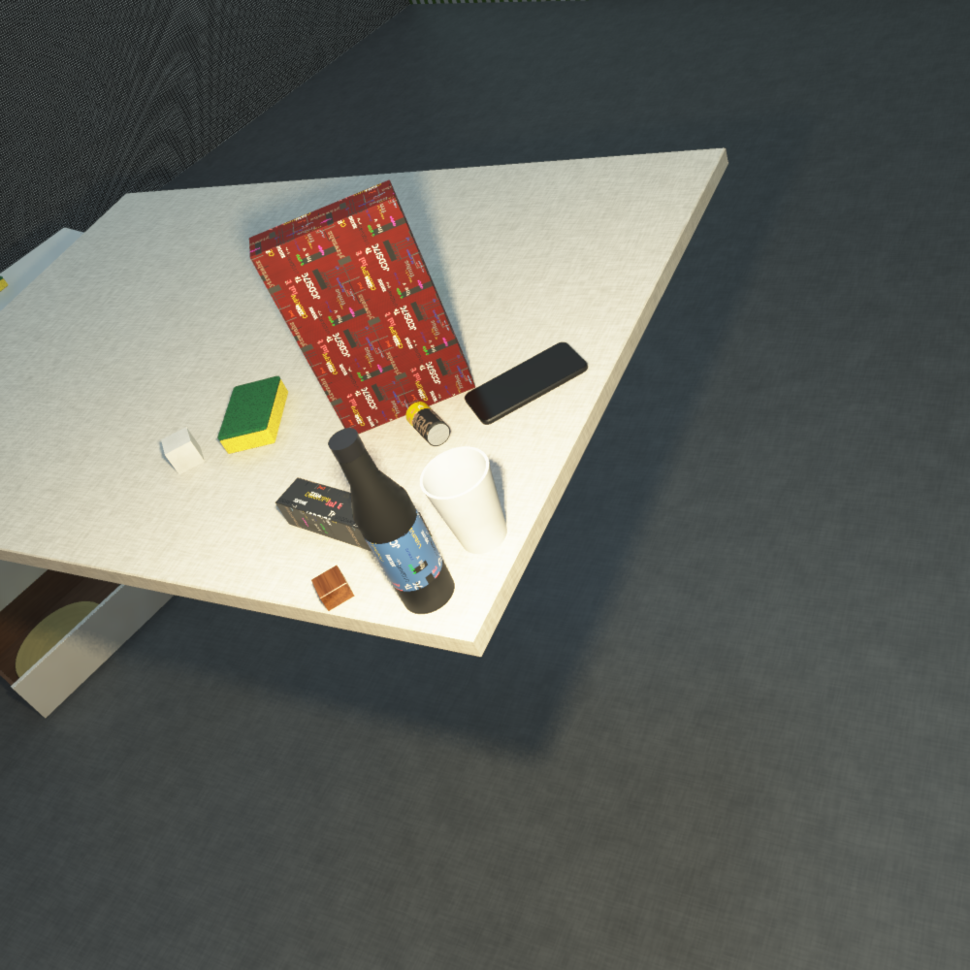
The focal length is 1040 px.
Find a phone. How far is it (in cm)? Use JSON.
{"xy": [525, 382], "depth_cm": 131.2}
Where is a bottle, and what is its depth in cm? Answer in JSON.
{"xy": [393, 529], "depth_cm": 101.3}
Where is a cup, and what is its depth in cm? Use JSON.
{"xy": [469, 507], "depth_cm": 107.5}
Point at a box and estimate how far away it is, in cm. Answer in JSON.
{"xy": [363, 307], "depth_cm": 124.4}
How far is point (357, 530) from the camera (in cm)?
117.1
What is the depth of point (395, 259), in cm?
121.2
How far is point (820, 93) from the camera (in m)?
3.336
